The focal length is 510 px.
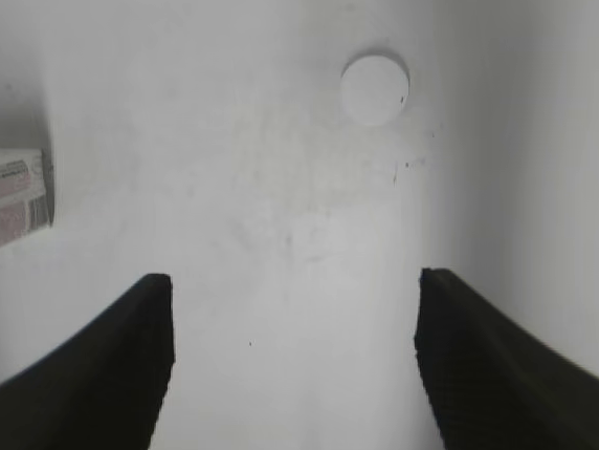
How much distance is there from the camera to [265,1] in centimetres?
28.6

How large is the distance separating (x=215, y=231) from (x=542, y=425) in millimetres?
278

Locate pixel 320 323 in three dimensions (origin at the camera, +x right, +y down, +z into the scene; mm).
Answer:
(14, 63, 334)

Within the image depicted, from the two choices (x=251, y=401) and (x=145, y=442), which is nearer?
(x=145, y=442)

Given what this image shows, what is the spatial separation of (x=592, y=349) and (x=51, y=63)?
1.212 feet

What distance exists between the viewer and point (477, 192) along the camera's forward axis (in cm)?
29.5

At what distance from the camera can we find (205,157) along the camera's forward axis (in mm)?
317

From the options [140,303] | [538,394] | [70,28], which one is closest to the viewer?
[538,394]

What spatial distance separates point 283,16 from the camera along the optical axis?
11.28 inches

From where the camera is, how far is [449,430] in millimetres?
104

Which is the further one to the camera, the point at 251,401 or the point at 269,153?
the point at 251,401

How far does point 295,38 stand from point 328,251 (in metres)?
0.128

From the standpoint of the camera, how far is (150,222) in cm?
33.5

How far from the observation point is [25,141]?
33.4 centimetres

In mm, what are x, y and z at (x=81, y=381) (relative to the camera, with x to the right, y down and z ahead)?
(-32, 23, 78)

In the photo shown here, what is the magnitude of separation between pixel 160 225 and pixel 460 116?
0.196m

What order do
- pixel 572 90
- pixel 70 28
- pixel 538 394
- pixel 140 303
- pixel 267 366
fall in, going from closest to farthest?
pixel 538 394
pixel 140 303
pixel 572 90
pixel 70 28
pixel 267 366

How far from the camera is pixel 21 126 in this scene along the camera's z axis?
33.2 centimetres

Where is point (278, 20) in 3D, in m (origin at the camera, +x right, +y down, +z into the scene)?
(-0.012, -0.116, 0.288)

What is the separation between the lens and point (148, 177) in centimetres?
32.7

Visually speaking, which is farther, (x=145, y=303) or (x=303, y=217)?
(x=303, y=217)

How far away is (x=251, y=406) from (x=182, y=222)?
13.6cm

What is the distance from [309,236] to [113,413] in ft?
0.772
